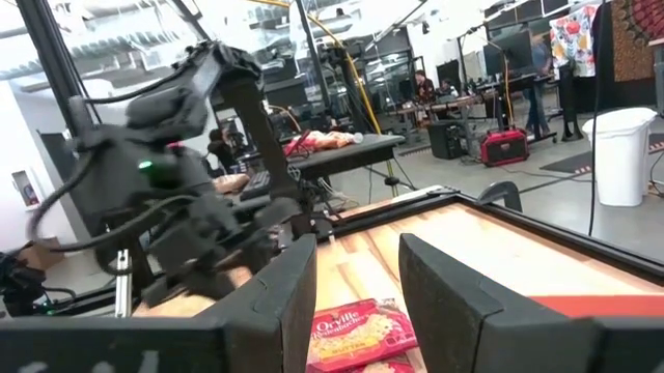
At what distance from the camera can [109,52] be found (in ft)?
14.120

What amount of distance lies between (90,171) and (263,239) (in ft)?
0.526

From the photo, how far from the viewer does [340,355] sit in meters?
0.351

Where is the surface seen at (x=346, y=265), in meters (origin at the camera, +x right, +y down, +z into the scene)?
(0.026, 0.142, 0.615)

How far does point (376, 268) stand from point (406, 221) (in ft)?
0.691

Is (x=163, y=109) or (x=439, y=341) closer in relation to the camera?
(x=439, y=341)

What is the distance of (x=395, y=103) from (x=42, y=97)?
4.595 m

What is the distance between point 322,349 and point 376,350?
0.060 m

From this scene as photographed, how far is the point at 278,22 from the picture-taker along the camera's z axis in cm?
457.5

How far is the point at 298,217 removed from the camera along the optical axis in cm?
73.2

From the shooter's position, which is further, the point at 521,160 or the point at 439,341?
the point at 521,160

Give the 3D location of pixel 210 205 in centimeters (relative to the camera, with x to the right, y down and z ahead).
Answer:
(-11.8, 1.7, 32.5)

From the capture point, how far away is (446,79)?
466.3 centimetres

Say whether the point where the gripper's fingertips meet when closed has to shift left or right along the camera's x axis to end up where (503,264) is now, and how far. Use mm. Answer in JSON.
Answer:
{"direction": "right", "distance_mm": 241}

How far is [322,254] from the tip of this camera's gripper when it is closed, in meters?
0.583

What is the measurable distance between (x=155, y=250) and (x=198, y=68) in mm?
238

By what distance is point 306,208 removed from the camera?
2.403 ft

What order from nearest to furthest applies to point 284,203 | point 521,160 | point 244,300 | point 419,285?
point 244,300 < point 419,285 < point 284,203 < point 521,160

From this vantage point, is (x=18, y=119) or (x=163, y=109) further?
(x=18, y=119)

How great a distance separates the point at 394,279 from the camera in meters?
0.527

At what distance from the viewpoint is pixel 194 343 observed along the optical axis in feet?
0.111

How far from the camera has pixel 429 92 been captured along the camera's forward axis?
4.720m

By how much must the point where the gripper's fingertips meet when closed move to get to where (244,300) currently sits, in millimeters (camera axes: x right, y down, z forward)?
(-27, 3, -46)

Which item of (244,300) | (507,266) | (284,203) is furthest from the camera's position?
(507,266)

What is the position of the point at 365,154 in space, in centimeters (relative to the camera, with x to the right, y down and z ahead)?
(11.7, -11.6, 116.5)

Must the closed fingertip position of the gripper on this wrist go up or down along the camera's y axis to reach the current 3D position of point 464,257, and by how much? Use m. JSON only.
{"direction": "down", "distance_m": 0.092}

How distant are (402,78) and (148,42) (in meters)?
3.489
